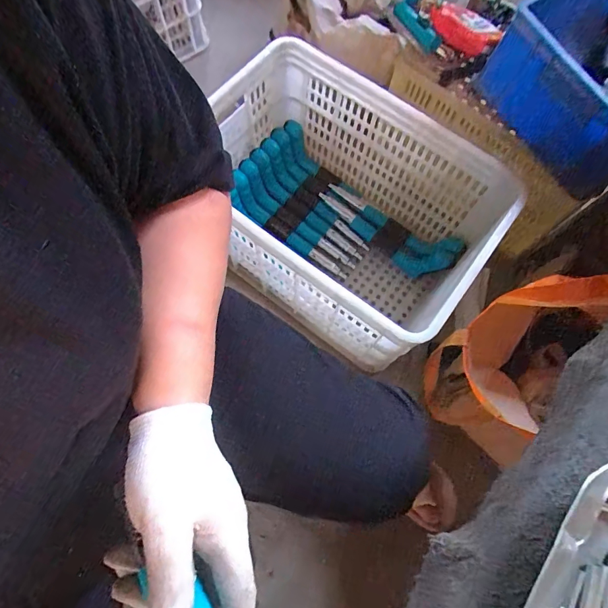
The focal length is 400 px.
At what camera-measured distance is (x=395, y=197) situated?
88.9cm

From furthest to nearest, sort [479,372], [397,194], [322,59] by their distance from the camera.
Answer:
[397,194] → [322,59] → [479,372]

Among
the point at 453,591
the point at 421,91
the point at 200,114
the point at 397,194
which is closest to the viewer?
the point at 453,591

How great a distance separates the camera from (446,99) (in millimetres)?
767

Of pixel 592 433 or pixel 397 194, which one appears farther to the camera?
pixel 397 194

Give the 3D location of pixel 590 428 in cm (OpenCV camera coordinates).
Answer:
(17.4, 7.6, 24.2)

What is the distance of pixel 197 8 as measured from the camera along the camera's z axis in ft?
3.404

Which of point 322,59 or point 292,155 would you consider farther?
point 292,155

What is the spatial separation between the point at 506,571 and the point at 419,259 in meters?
0.743

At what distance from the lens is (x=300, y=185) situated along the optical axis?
3.142ft

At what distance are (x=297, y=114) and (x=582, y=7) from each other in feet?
1.738

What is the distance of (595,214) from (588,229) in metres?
0.040

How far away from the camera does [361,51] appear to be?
2.593ft

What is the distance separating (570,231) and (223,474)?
2.969ft

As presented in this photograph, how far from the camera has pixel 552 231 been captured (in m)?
0.876

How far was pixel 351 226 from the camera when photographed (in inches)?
36.02

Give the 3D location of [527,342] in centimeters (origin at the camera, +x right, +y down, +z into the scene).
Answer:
(39.5, 6.8, 70.4)

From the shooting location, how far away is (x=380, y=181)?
0.874 metres

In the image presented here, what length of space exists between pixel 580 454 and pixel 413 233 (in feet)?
2.423

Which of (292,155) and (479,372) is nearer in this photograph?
(479,372)

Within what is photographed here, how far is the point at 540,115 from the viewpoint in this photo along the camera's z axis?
683 millimetres

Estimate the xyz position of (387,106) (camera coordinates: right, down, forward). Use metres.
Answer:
(0.147, -0.347, 0.699)

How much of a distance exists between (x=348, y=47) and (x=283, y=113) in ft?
0.614
